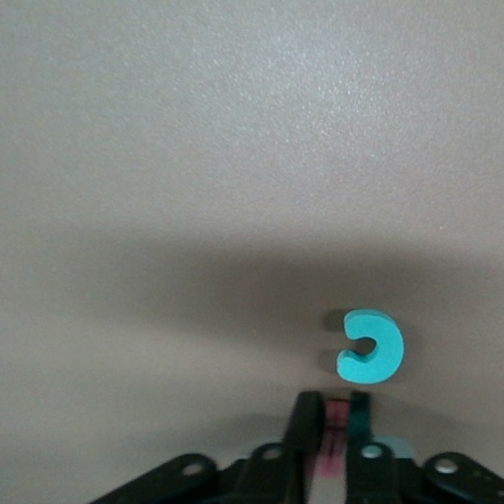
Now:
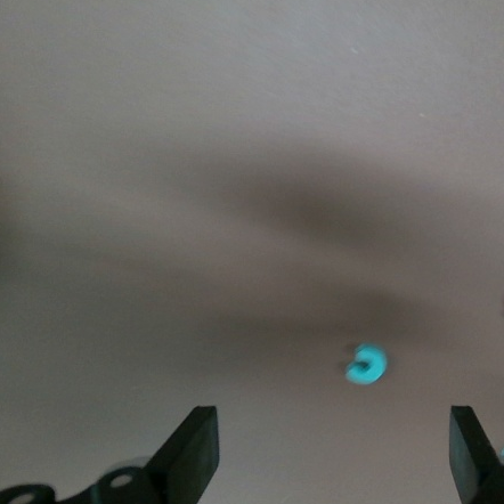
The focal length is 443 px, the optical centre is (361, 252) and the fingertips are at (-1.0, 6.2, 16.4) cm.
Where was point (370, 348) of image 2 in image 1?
[368, 317]
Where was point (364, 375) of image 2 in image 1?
[368, 368]
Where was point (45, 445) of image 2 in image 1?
out of view
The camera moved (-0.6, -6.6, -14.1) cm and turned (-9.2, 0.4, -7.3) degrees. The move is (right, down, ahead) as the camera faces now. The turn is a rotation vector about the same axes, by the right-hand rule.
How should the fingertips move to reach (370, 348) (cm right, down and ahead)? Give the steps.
Match in image 1: (368, 317)
Lens distortion: small
Without the rotation = (368, 317) rotated by (9.2, -0.4, 7.3) degrees = (361, 246)
Shift in y = 246 - 348 = -102 px
Pixels from centre = 246 - 252 = -6 px
Depth = (focal length * move down - pixels from centre * move ahead) / shift = (443 * (-6.6) - (-6) * (-14.1)) / (-102) = (-2923.8 - 84.6) / (-102) = -3008.4 / (-102) = 29.5 cm
Right of the camera = (x - centre x) * depth / focal length = (370 - 361) * 29.5 / 443 = 0.6 cm
Down from the camera = (y - centre y) * depth / focal length = (348 - 252) * 29.5 / 443 = 6.4 cm
Offset = (right, down, depth) - fingertips = (0.6, 6.4, 29.5) - (-1.0, 6.2, 16.4) = (1.6, 0.2, 13.1) cm
Is that point where the fingertips would close? no
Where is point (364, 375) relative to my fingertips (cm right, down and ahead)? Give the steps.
Match in image 1: (368, 368)
Lens distortion: small
Without the rotation = (368, 368) rotated by (9.2, -0.4, 7.3) degrees = (355, 294)
Shift in y = 294 - 375 = -81 px
Pixels from centre = 294 - 252 = 42 px
Depth = (focal length * move down - pixels from centre * move ahead) / shift = (443 * (-6.6) - 42 * (-14.1)) / (-81) = (-2923.8 - (-592.2)) / (-81) = -2331.6 / (-81) = 28.8 cm
Right of the camera = (x - centre x) * depth / focal length = (364 - 361) * 28.8 / 443 = 0.2 cm
Down from the camera = (y - centre y) * depth / focal length = (375 - 252) * 28.8 / 443 = 8.0 cm
Offset = (right, down, depth) - fingertips = (0.2, 8.0, 28.8) - (-1.0, 6.2, 16.4) = (1.2, 1.8, 12.4) cm
Is that point where the fingertips would close? no
